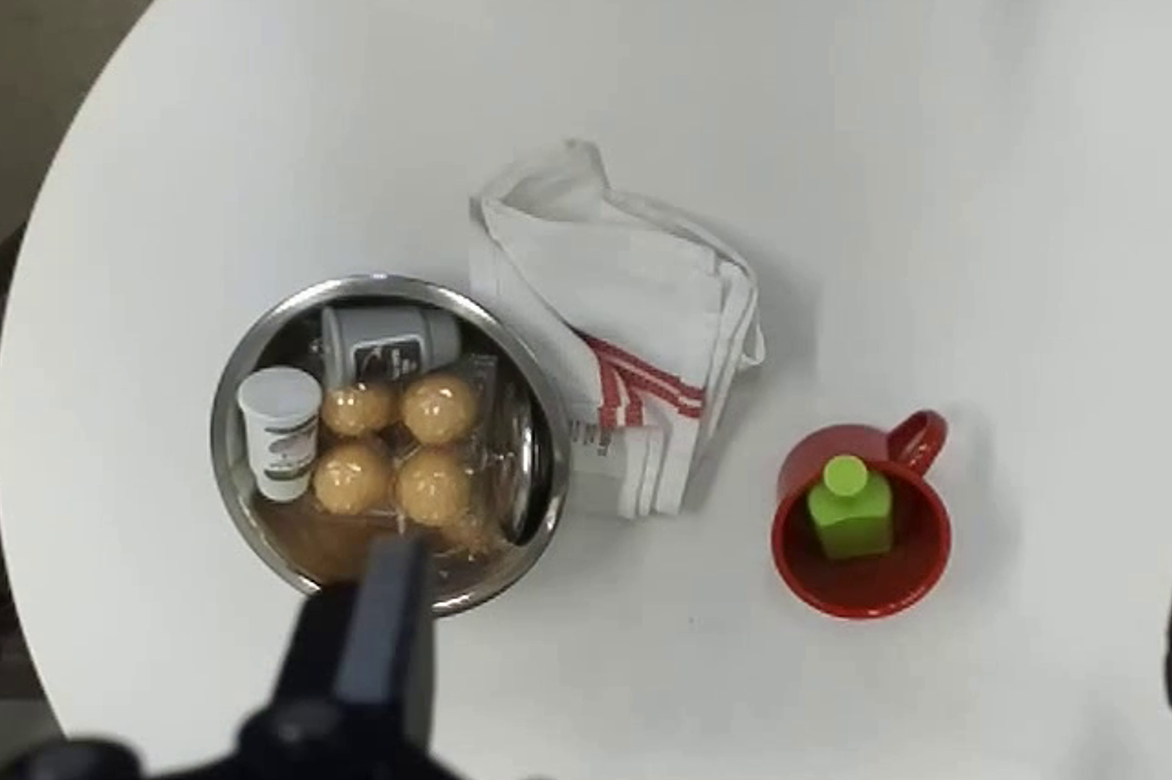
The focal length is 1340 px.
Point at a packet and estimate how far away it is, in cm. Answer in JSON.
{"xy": [504, 442], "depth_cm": 74.3}
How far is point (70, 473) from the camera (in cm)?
86.1
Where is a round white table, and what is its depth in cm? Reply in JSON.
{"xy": [1130, 224], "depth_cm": 72.5}
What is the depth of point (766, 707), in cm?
85.3
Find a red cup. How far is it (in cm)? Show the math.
Location: (863, 588)
Edge pixels: (855, 425), (865, 617)
Size in the image = sqrt((865 - 855)**2 + (617 - 425)**2) = 192 px
Actual size ~ 11.0 cm
Depth = focal length * actual size / size in the image = 1340 * 11.0 / 192 = 76.8 cm
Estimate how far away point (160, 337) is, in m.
0.821
